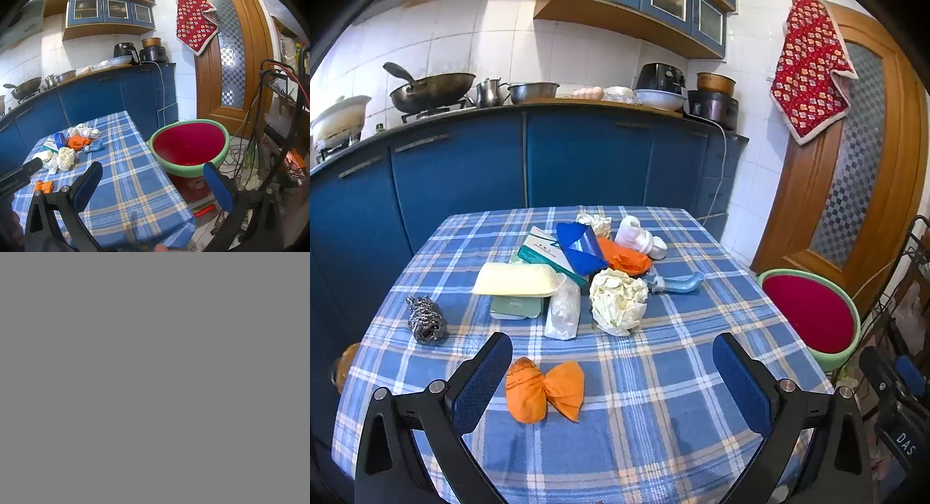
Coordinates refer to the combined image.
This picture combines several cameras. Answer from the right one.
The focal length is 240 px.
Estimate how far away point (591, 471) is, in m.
0.12
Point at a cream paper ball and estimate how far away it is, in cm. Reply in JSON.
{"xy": [618, 300], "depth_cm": 22.8}
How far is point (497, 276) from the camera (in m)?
0.23
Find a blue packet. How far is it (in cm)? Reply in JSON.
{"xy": [581, 247], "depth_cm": 26.8}
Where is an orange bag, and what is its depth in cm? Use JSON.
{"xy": [624, 256], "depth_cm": 30.2}
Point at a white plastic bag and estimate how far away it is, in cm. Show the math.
Location: (564, 310)
Edges: (548, 304), (580, 310)
Size in the image = sqrt((580 - 548)^2 + (310 - 304)^2) = 33 px
Physical size ≈ 3.2 cm
Distance from the camera = focal length * physical size / size in the image = 240 * 3.2 / 33 = 23.3 cm
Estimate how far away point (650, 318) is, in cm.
26.2
